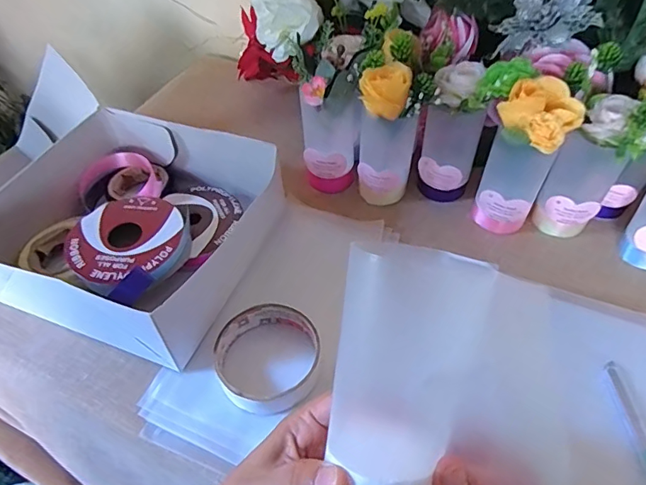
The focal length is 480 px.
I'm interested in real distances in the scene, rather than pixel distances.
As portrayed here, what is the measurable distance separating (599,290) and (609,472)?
0.162 meters

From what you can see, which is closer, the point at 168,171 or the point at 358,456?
the point at 358,456

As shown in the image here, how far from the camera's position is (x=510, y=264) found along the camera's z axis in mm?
445

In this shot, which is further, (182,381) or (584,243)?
(584,243)

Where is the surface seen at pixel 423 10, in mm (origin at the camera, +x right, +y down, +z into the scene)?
(99, -228, 469)

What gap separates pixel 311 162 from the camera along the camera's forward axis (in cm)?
48.6

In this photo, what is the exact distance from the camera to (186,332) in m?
0.362

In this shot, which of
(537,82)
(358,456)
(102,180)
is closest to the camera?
(358,456)

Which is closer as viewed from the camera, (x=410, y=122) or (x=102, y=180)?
(x=410, y=122)

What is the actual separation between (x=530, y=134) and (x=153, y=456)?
37.2 centimetres

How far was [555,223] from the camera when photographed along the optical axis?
45.6 cm

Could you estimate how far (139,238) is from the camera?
0.414m

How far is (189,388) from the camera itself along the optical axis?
364 millimetres

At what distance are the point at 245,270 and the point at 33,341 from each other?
0.182 m

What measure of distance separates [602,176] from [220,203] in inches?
13.82

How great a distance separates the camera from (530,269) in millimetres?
440

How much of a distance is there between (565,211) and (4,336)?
0.499 m

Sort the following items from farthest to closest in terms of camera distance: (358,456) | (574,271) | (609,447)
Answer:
1. (574,271)
2. (609,447)
3. (358,456)

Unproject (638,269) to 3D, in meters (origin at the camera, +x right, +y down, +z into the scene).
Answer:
(0.286, 0.024, 0.434)

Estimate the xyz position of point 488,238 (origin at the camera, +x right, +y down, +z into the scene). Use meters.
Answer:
(0.160, -0.004, 0.464)

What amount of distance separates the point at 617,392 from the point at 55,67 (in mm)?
612

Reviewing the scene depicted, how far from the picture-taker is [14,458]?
57.5 cm

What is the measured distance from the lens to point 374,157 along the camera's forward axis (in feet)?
1.548
